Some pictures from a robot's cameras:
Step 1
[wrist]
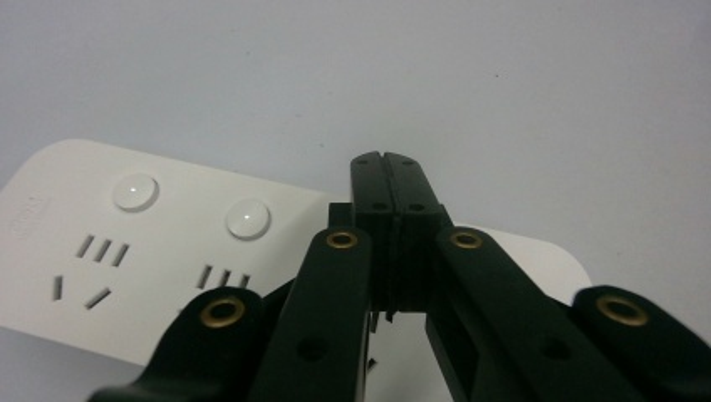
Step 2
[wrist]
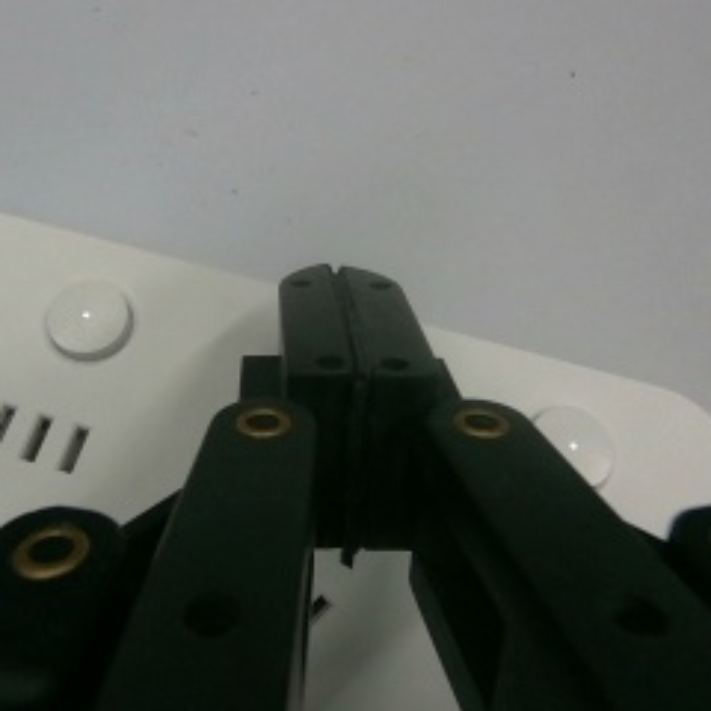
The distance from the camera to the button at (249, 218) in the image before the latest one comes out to 12.3 cm.
